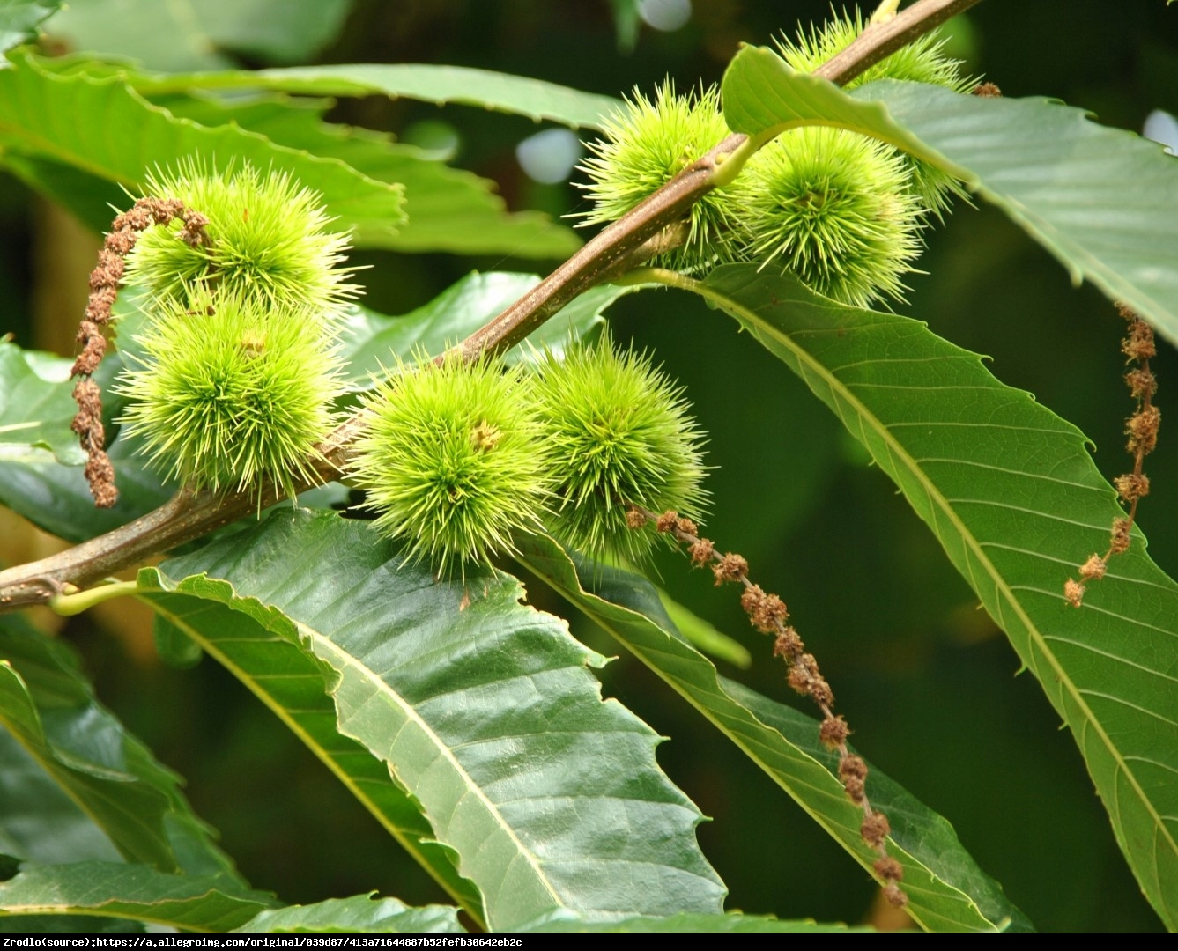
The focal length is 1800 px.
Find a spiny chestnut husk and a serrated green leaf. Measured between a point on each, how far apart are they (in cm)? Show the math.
Spiny chestnut husk: pixel (615, 448), depth: about 41.2 cm
Serrated green leaf: pixel (469, 715), depth: about 38.1 cm
Gap in the image plane: about 6.5 cm
Depth gap = 41.2 - 38.1 = 3.1 cm
Straight-line distance = sqrt(gap in the image plane^2 + depth gap^2) = sqrt(6.5^2 + 3.1^2) = 7.2 cm
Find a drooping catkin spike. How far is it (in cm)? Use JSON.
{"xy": [799, 675], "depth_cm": 38.1}
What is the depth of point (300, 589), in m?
0.40
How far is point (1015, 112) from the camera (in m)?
0.35
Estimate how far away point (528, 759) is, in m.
0.38
